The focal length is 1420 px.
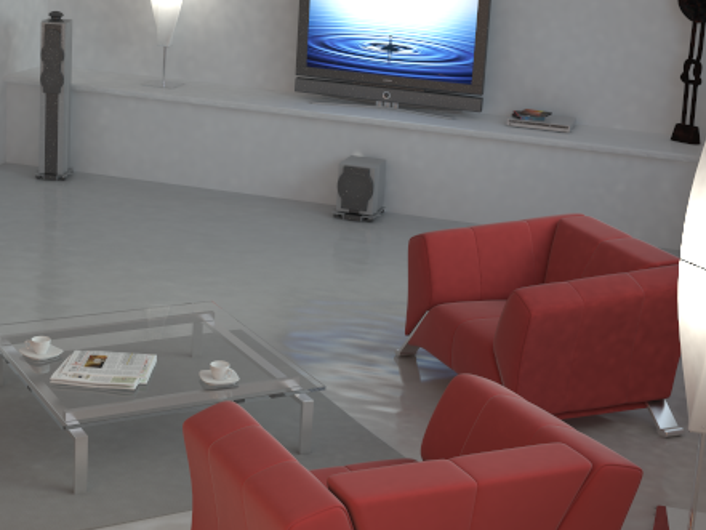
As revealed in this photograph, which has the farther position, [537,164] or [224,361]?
[537,164]

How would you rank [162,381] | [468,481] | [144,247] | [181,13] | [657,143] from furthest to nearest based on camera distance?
[181,13], [657,143], [144,247], [162,381], [468,481]

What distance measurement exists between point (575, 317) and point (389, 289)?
226cm

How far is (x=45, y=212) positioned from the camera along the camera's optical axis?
9.24m

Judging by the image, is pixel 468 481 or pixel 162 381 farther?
pixel 162 381

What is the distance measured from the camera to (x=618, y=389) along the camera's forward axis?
6228 millimetres

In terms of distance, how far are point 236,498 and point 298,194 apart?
19.2ft

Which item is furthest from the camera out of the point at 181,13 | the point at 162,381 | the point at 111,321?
the point at 181,13

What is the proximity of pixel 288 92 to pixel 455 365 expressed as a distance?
4.39 metres

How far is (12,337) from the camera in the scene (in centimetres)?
619

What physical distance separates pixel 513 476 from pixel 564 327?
6.43 feet

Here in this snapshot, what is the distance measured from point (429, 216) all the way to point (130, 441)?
4.17 meters

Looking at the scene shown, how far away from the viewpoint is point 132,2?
10.5 metres

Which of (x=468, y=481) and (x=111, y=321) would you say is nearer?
(x=468, y=481)

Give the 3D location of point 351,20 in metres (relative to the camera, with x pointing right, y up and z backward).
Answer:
(-0.01, 1.72, -9.86)

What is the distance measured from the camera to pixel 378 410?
21.0 ft

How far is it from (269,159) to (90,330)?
3.78 m

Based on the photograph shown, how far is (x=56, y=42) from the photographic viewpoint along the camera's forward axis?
9759mm

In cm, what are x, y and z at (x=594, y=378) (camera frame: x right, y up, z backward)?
(105, -49, -616)

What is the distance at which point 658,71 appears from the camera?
31.5ft

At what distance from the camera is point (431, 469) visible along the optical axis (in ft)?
13.4

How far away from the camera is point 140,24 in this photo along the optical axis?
1057 cm

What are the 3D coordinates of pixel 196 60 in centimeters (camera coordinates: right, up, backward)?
(-116, 152, -1051)
